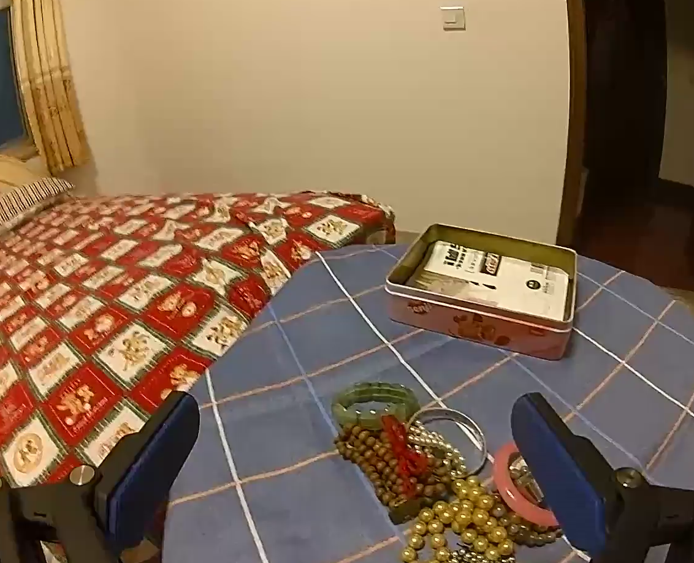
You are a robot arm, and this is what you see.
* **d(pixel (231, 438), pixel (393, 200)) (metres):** 1.498
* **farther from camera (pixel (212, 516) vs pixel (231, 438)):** pixel (231, 438)
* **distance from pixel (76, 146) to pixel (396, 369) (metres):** 2.225
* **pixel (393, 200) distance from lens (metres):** 1.670
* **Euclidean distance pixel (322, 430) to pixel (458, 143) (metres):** 1.383
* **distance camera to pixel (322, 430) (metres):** 0.301
